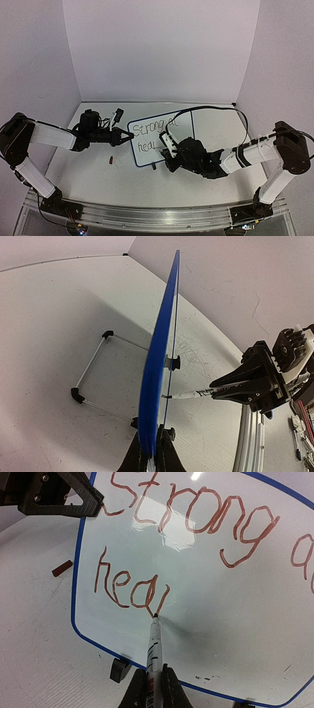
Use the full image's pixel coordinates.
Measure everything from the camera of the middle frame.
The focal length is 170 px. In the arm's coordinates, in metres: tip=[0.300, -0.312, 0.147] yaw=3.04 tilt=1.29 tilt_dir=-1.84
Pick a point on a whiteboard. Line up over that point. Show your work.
Whiteboard: at (156, 384)
Going straight down, the gripper lands at: (99, 458)
Gap right in the picture ~ -0.027 m, ignoring height (the point only appears right of the landing spot because of the viewpoint)
Gap up in the picture ~ 0.000 m
Picture right, in the arm's axes = (cos(yaw), sin(yaw)) = (cos(3.04), sin(3.04)) = (-0.995, 0.101)
Picture up, in the arm's axes = (-sin(yaw), cos(yaw)) = (-0.101, -0.995)
Move = gap right * picture right + gap up * picture up = -0.027 * (-0.995, 0.101) + 0.000 * (-0.101, -0.995) = (0.027, -0.003) m
Target = tip + move = (0.300, -0.312) + (0.027, -0.003) = (0.327, -0.315) m
Length of the move = sqrt(0.027**2 + (-0.003)**2) = 0.027 m
Already lined up (within 0.02 m)? 0.027 >= 0.02, so no
